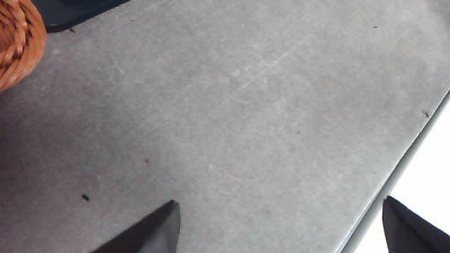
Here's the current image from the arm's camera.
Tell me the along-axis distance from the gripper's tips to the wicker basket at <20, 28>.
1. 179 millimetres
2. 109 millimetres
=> 2.
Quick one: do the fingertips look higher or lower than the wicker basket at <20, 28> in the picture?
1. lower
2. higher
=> 1.
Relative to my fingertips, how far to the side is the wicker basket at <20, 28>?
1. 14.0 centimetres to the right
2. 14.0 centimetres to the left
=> 2.
